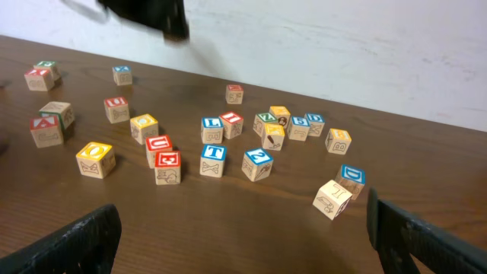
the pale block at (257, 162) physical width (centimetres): 4
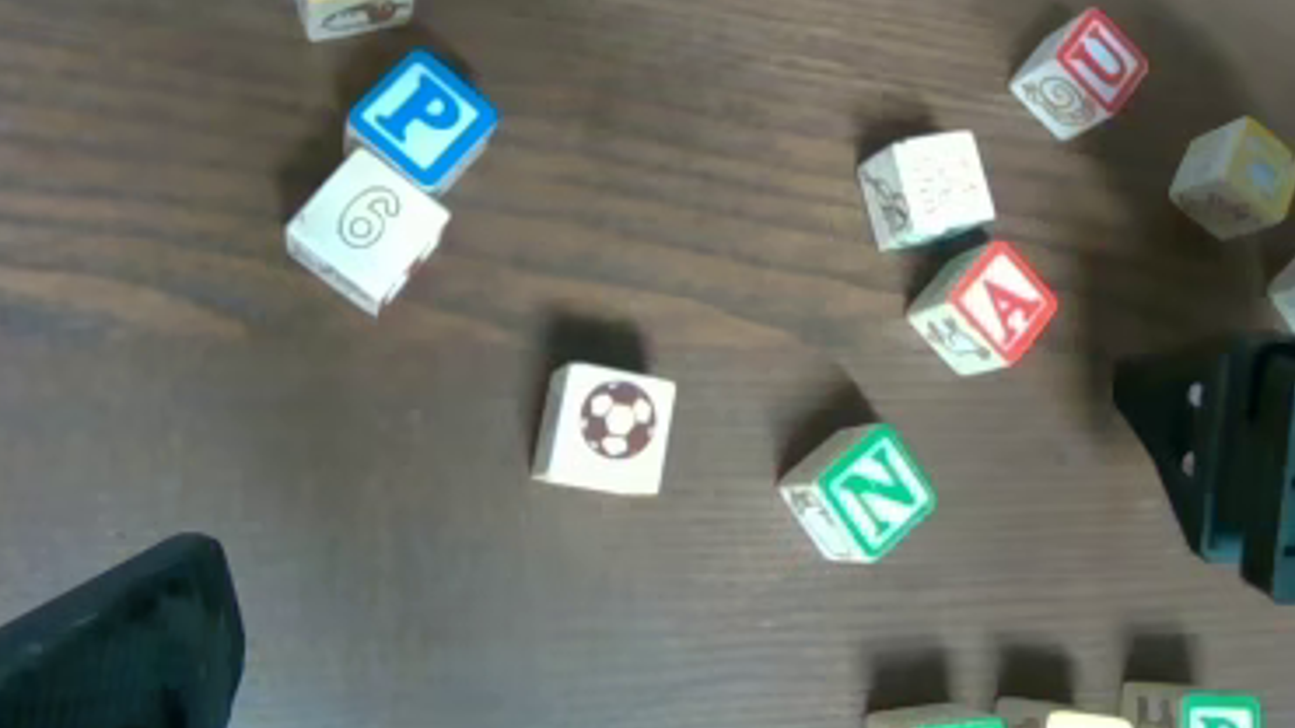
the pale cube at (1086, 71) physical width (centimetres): 4
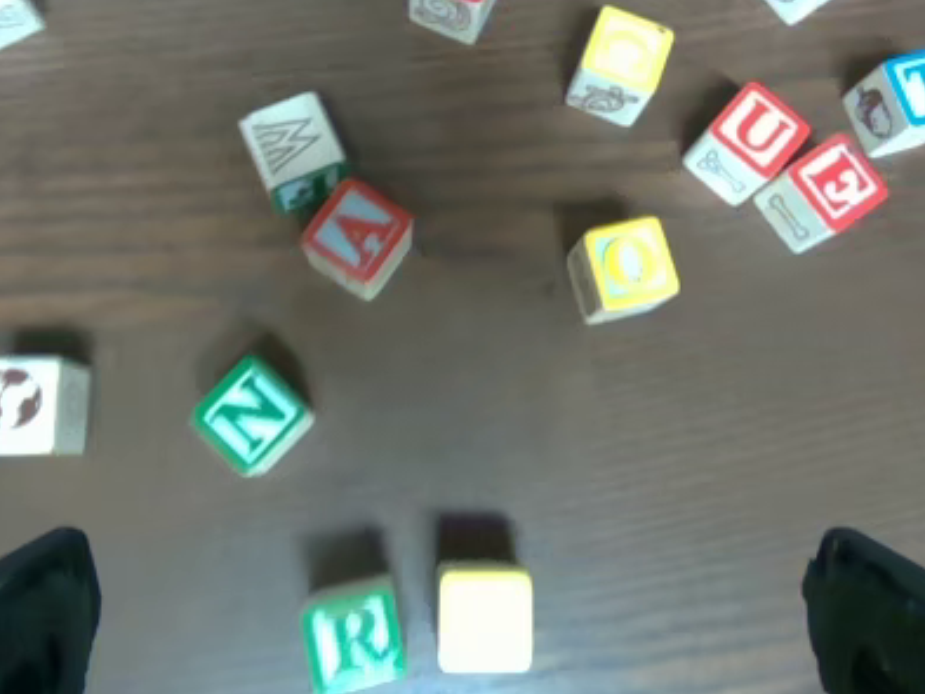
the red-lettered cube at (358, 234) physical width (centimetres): 3
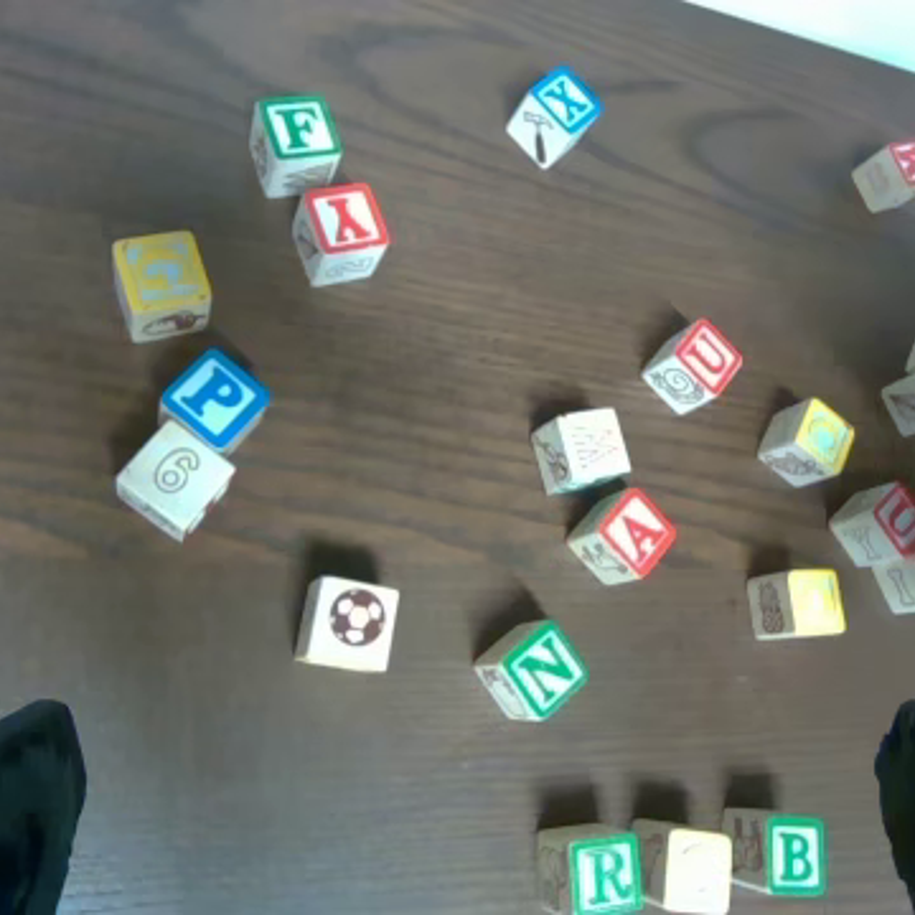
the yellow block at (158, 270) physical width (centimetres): 3
